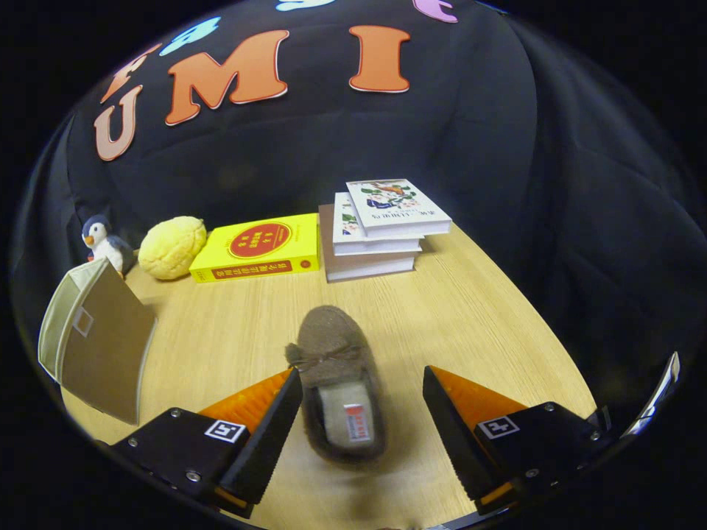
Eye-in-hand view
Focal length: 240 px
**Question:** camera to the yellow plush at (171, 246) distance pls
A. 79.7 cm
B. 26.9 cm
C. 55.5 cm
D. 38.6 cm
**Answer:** D.

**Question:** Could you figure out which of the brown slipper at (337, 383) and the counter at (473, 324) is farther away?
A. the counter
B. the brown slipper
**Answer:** A.

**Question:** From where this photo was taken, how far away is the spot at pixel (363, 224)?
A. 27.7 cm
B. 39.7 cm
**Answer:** B.

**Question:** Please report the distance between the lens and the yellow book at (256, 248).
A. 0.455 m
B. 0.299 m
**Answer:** A.

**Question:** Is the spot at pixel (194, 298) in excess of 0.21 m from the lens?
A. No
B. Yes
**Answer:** B.

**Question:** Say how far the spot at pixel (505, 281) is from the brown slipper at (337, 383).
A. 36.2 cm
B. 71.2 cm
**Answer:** A.

